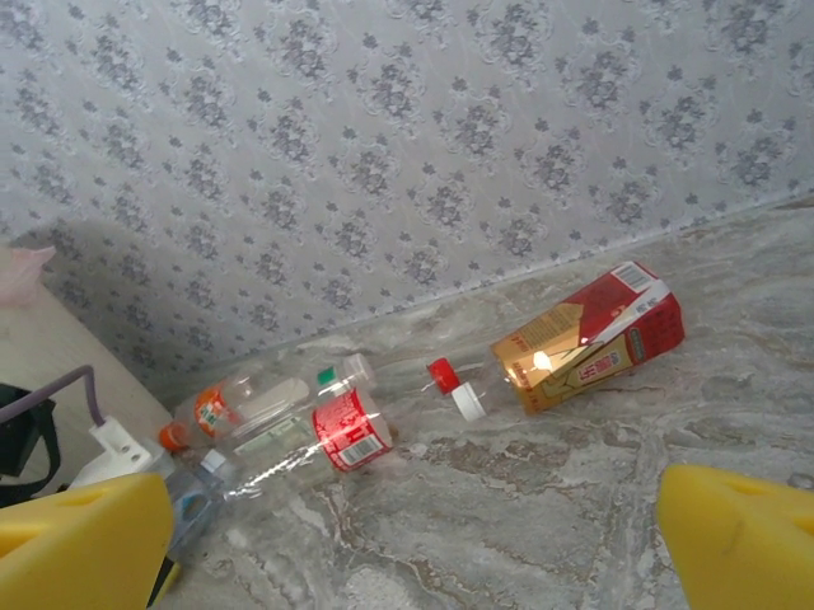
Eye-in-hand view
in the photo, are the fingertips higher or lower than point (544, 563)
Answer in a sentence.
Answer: In the photo, the fingertips appear higher than point (544, 563).
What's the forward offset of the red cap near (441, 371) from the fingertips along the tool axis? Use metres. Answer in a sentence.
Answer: The forward distance from the fingertips along the approach axis to the red cap near (441, 371) is 0.293 meters.
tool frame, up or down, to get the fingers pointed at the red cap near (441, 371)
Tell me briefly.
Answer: The gripper should go down.
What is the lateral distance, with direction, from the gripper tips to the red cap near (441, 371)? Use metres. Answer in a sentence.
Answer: With respect to the gripper tips, the lateral displacement of the red cap near (441, 371) is 0.029 meters to the right.
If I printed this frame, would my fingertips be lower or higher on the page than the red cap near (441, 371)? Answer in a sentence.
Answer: In the frame, the fingertips appear lower than the red cap near (441, 371).
